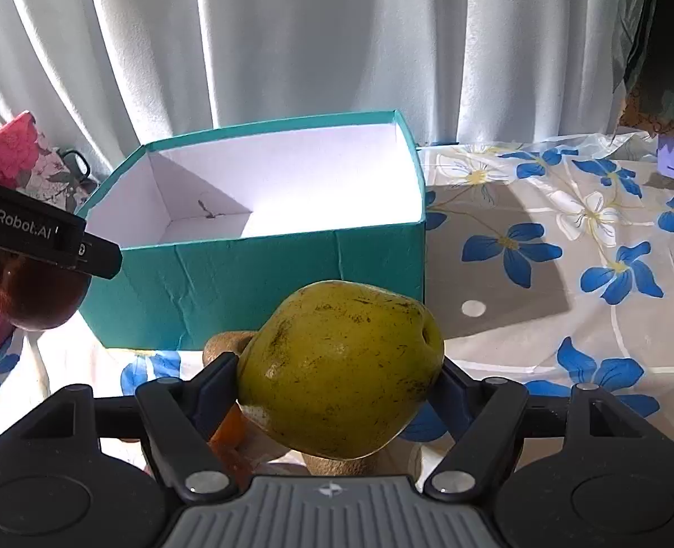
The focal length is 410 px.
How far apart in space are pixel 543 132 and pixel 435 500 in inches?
23.67

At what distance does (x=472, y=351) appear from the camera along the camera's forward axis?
0.297 metres

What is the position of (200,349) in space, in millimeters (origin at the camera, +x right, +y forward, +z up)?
(-110, 325, -62)

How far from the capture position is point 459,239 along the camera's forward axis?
0.398 meters

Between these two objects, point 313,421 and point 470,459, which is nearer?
point 470,459

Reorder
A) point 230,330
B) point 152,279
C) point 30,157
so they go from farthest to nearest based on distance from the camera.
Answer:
point 30,157, point 230,330, point 152,279

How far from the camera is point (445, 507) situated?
0.052 metres

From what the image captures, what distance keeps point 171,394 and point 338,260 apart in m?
0.176

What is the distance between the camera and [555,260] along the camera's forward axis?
359 mm

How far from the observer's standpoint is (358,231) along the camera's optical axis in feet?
0.796

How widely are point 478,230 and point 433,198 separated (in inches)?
2.95

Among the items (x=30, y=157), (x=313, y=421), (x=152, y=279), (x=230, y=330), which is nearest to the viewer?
(x=313, y=421)

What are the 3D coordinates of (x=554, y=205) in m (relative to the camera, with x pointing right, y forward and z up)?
(0.247, 0.423, 0.076)

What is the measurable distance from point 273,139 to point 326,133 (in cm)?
5.7

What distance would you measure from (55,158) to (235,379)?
545mm

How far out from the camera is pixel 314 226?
0.442 meters

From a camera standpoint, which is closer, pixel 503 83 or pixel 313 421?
pixel 313 421

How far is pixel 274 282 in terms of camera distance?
27.0 cm

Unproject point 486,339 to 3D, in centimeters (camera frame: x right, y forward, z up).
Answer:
(11.3, 30.2, -5.0)

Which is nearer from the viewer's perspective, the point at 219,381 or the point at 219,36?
the point at 219,381

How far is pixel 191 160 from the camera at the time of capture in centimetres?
43.5

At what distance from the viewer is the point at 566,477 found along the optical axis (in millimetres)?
53

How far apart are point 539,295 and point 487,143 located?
29.7 centimetres
